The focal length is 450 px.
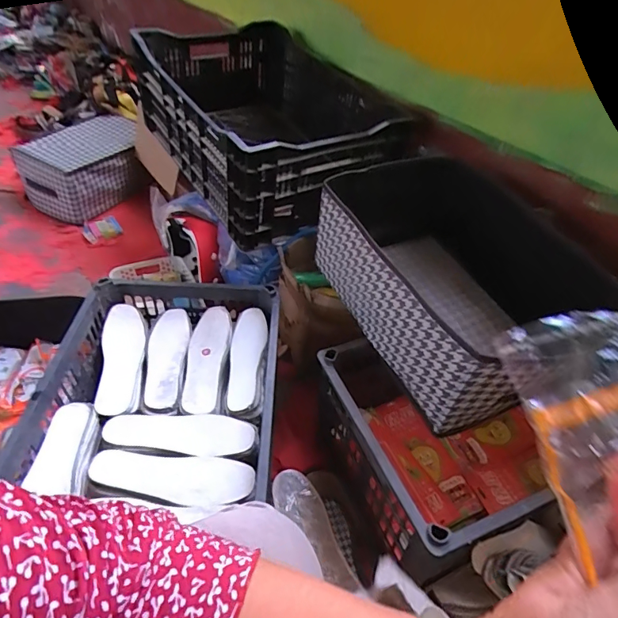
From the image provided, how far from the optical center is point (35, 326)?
968mm

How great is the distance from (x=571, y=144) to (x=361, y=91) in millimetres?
445

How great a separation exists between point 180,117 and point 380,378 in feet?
2.208

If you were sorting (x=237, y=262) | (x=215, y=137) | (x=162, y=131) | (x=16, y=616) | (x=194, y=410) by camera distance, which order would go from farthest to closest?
1. (x=162, y=131)
2. (x=237, y=262)
3. (x=215, y=137)
4. (x=194, y=410)
5. (x=16, y=616)

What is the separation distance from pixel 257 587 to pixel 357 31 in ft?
3.663

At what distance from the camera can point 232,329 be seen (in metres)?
0.840

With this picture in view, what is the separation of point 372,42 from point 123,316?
828 mm

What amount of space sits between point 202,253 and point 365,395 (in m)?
0.567

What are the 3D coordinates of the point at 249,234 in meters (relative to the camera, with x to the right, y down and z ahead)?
(-0.120, -0.149, 0.892)

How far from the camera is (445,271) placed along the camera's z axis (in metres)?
0.846

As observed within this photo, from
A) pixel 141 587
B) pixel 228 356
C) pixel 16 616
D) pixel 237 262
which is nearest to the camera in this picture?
pixel 16 616

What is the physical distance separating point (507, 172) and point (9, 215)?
1.647 metres

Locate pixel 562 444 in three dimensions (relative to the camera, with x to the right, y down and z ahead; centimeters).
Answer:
(14.5, 7.7, 25.4)

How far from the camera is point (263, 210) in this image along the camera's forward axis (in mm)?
859

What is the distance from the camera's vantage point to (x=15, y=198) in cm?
163.0

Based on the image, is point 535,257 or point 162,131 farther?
point 162,131

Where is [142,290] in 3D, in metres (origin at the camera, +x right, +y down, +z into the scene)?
(-0.316, -0.035, 0.843)

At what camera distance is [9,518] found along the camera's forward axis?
0.209 meters

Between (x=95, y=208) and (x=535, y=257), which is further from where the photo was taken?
(x=95, y=208)

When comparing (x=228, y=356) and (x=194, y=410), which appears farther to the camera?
(x=228, y=356)

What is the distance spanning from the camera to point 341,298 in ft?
2.609

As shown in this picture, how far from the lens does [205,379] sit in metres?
0.766

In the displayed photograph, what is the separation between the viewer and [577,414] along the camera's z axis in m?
0.245
